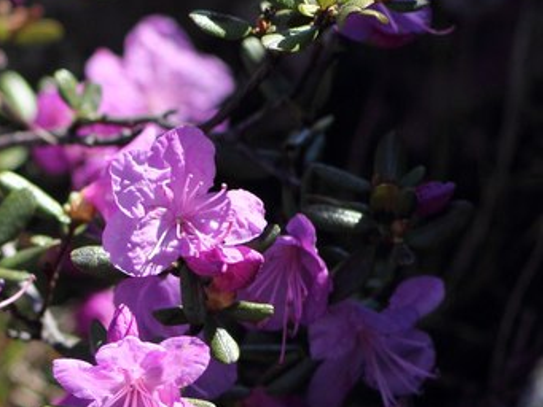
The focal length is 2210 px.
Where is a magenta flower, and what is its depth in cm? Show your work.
Location: (134, 94)
Endpoints: (40, 166), (196, 51)
Span in pixels = sqrt((196 - 40)^2 + (166 - 51)^2) = 194 px
True span: about 4.0 cm
Depth = focal length * true span / span in pixels = 2210 * 4.0 / 194 = 45.6 cm
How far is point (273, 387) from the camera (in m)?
0.407
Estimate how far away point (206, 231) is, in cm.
38.5
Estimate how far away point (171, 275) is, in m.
0.395
